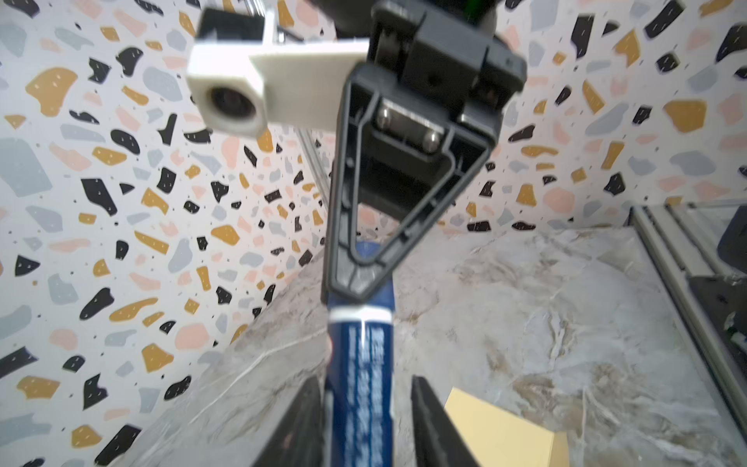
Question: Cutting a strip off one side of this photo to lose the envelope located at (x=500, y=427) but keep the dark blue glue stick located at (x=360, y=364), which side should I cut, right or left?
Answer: Right

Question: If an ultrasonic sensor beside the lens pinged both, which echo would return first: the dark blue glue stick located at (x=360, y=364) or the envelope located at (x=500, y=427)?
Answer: The dark blue glue stick

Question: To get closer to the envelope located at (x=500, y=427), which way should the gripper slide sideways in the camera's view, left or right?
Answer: Right

